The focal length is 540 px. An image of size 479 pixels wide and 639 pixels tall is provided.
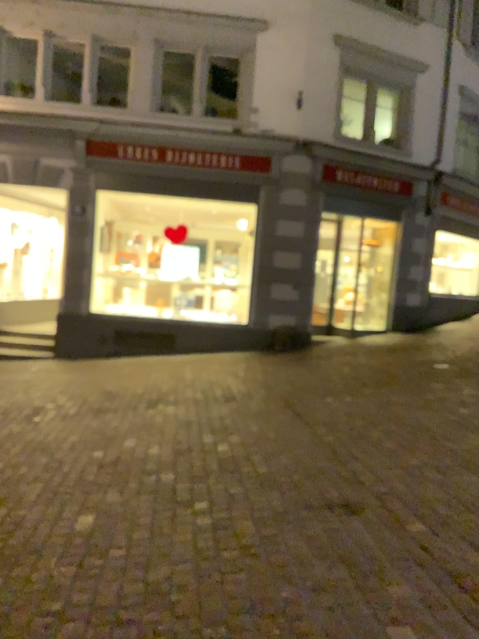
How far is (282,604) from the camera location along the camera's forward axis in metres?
2.08

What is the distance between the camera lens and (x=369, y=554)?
8.00 feet

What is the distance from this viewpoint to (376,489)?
10.5ft

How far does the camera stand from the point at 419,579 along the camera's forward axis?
7.29ft

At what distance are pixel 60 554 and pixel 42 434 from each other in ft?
7.50

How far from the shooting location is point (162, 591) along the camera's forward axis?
220 cm

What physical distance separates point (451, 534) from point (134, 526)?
62.8 inches

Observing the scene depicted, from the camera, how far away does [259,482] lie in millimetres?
3357

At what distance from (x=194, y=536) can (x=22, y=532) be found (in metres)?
0.92

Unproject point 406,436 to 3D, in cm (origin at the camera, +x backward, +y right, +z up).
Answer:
(-417, 131, -97)

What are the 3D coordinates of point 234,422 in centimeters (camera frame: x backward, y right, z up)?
(-482, -4, -98)

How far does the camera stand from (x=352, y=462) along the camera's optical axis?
3.66 m

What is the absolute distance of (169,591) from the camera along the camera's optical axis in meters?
2.20

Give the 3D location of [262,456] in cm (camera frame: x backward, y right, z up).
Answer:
(-383, 17, -103)

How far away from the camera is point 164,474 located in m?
3.57
